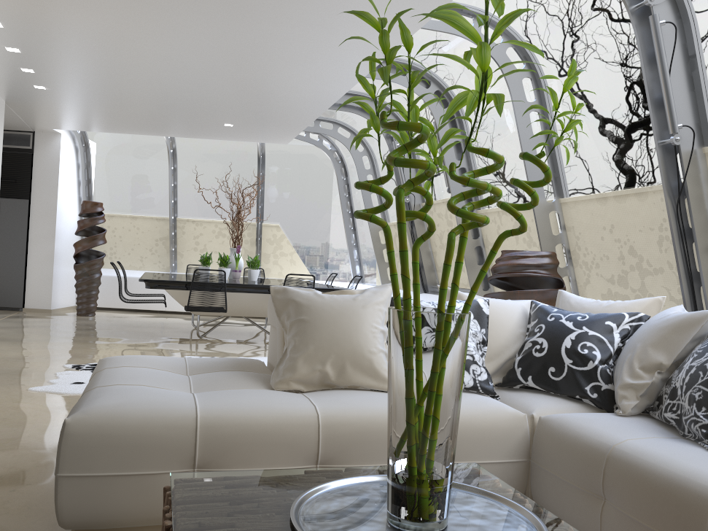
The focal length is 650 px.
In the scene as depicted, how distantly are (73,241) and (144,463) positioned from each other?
9834 mm

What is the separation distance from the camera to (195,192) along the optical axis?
1160cm

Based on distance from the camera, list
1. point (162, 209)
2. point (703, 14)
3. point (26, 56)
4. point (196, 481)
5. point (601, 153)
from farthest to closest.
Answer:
point (162, 209), point (26, 56), point (601, 153), point (703, 14), point (196, 481)

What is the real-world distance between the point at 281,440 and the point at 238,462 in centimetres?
17

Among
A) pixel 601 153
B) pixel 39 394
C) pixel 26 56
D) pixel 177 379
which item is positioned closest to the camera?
pixel 177 379

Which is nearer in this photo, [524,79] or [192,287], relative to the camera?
[524,79]

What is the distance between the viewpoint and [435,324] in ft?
4.87

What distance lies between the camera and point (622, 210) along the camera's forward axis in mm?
4970

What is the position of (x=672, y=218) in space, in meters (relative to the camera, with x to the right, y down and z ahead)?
(2.07, -0.31, 4.21)

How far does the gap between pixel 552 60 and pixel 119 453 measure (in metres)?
4.65

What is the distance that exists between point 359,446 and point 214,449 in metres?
0.56

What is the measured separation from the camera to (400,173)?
845cm

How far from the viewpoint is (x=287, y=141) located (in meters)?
10.0

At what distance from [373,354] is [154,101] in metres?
6.08

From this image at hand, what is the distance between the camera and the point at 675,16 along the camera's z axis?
4.09m

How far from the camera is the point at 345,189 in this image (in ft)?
38.2

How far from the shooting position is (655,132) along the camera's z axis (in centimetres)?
416

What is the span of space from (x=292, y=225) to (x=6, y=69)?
5.76m

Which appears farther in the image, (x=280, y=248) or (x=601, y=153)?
(x=280, y=248)

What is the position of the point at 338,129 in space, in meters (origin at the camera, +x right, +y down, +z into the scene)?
(-0.24, -2.16, 10.28)

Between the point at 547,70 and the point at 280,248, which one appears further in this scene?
the point at 280,248

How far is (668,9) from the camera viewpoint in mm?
4071

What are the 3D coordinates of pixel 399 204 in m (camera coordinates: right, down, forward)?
(0.11, -0.14, 1.51)
